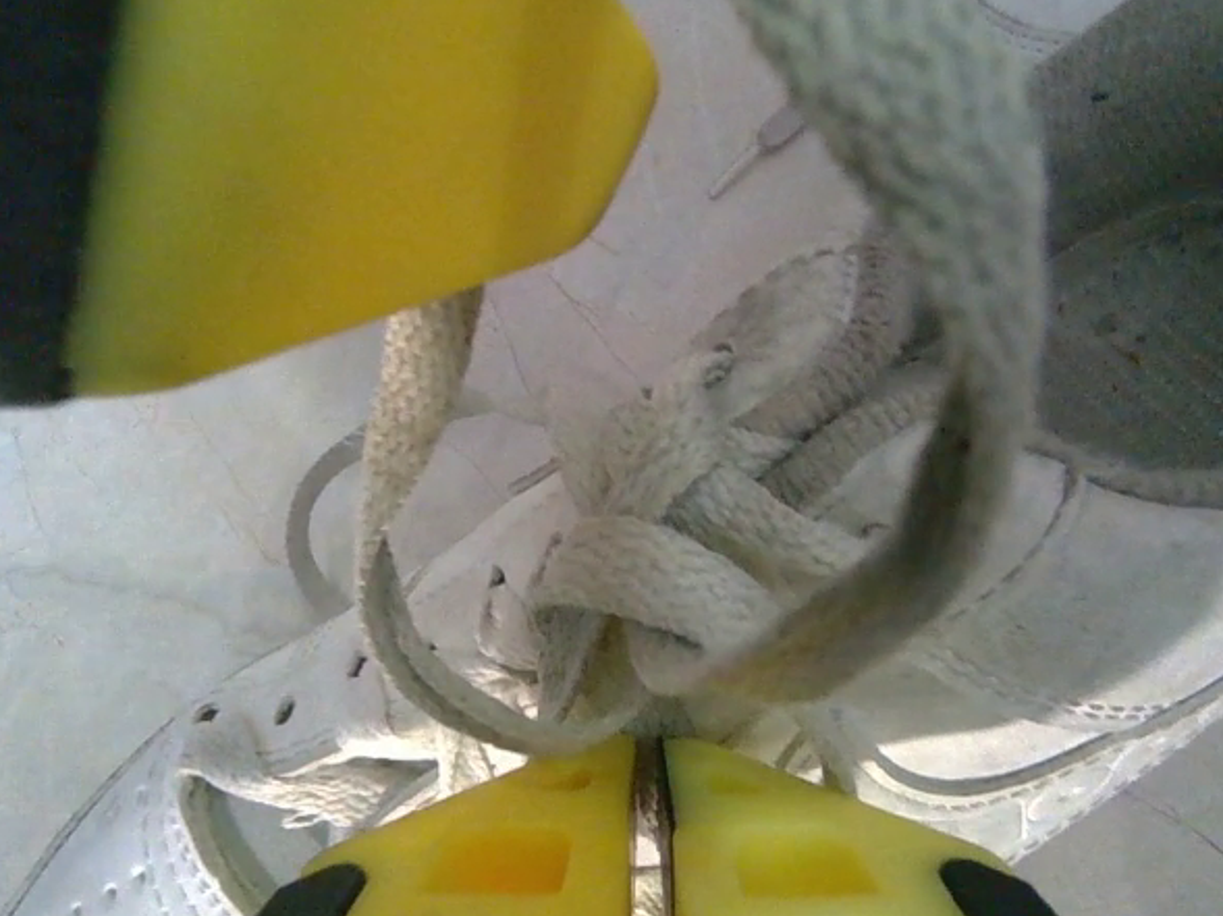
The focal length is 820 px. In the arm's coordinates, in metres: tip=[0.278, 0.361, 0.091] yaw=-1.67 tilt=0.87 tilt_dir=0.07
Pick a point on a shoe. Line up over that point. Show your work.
Shoe: pixel (1076, 572)
Where the gripper would land: (722, 795)
Gap right in the image ≈ 0.043 m
Gap up in the image ≈ 0.017 m
Image right, in the arm's axes = (cos(yaw), sin(yaw)) = (cos(-1.67), sin(-1.67)) = (-0.099, -0.995)
Image up, in the arm's axes = (-sin(yaw), cos(yaw)) = (0.995, -0.099)
Move = gap right × image right + gap up × image up = 0.043 × (-0.099, -0.995) + 0.017 × (0.995, -0.099) = (0.013, -0.044) m
Target = tip + move = (0.278, 0.361) + (0.013, -0.044) = (0.291, 0.317) m
Length of the move = √(0.013² + (-0.044)²) = 0.046 m
Already lined up (within 0.02 m)? 0.046 ≥ 0.02, so no
